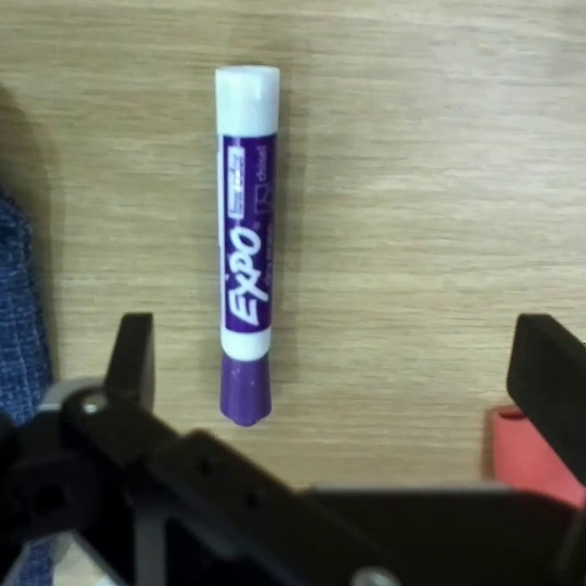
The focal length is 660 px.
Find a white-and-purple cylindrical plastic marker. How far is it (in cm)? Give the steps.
Location: (246, 83)
Edge pixels: (219, 246), (272, 246)
Apparent span = 272 - 219 = 53 px
Actual span ≈ 1.6 cm
Distance = focal length × actual span / apparent span = 660 × 1.6 / 53 = 19.9 cm
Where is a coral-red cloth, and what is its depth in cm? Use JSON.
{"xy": [531, 469], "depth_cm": 24.7}
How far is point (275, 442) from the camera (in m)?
0.25
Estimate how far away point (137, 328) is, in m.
0.15
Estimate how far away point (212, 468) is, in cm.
9.1
